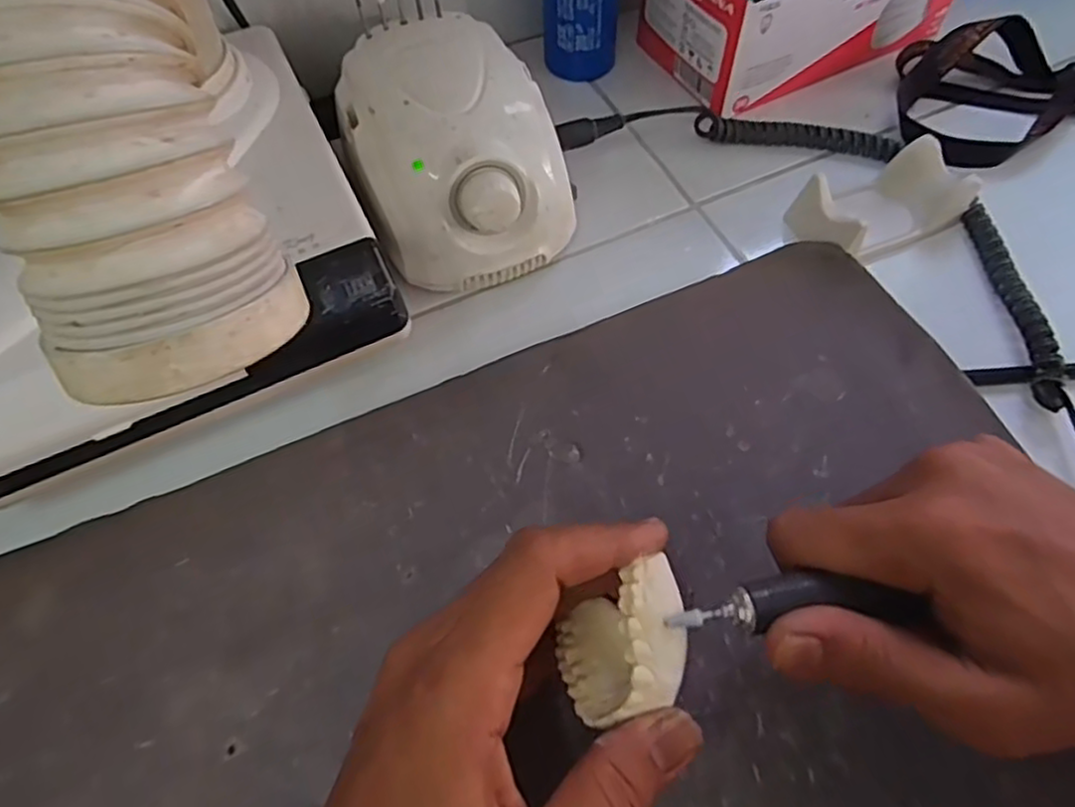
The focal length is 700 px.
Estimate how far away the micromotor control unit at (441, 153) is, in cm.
37.9
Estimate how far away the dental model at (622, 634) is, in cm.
23.6
